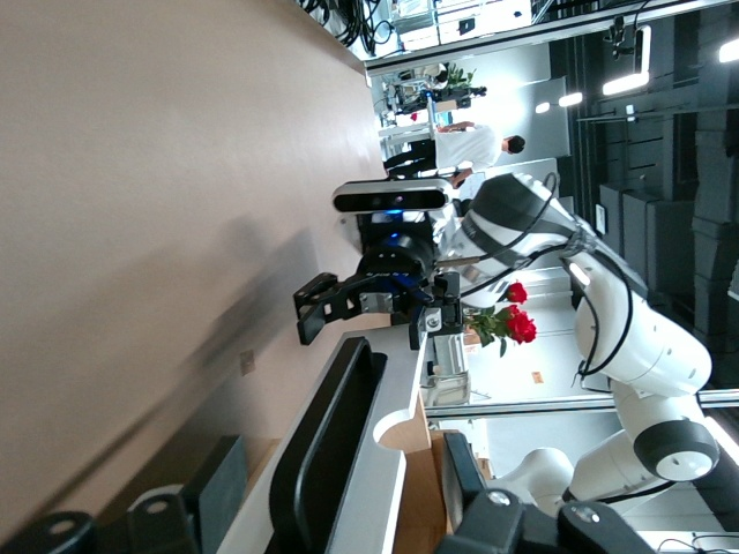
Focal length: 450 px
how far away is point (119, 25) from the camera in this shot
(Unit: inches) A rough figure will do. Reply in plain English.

The camera sees point (119, 25) at a depth of 13in.

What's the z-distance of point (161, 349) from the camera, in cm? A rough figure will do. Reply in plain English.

The z-distance from the camera to point (161, 349) is 34cm.

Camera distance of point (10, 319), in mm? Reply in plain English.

From the lens, point (10, 319) is about 233mm away.

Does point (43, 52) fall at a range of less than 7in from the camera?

no

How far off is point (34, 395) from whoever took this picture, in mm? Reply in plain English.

The range from the camera to point (34, 395) is 240mm.

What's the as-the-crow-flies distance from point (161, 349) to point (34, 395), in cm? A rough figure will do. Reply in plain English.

The distance separating point (161, 349) and point (34, 395) is roughly 10cm.

